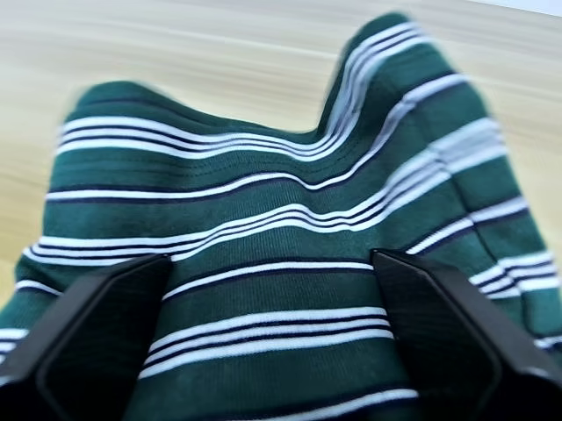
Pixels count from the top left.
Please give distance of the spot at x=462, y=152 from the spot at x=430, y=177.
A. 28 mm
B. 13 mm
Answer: B
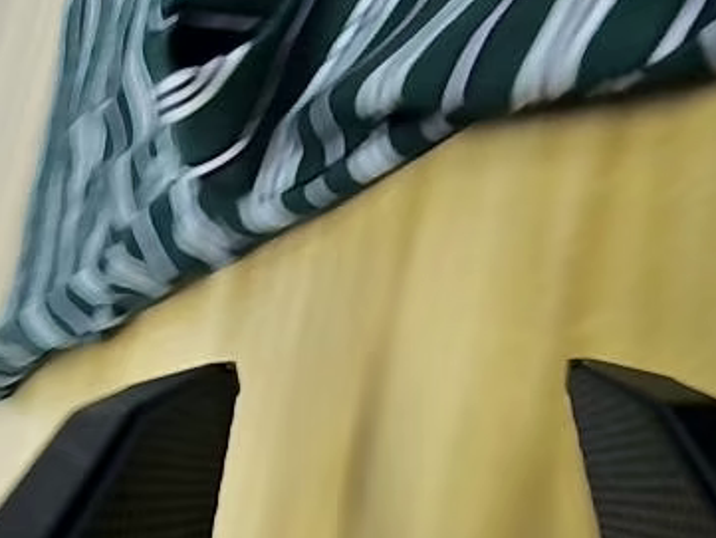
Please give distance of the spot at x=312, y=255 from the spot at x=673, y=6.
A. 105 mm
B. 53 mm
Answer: A
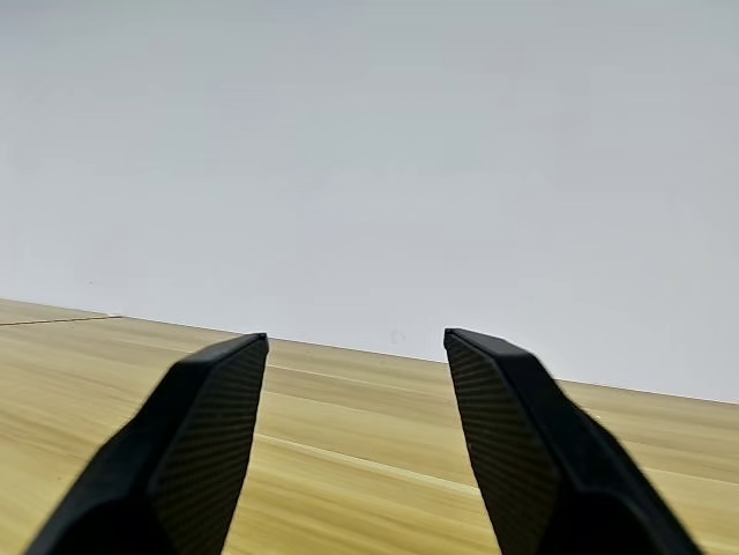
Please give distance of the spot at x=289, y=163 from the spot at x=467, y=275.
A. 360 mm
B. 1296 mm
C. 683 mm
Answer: A
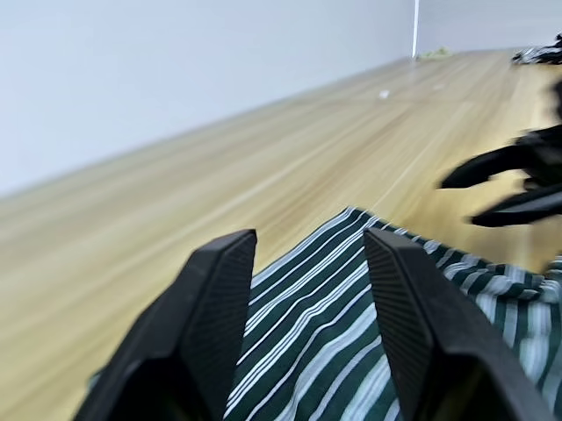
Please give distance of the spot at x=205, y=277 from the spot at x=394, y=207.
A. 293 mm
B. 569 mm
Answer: A
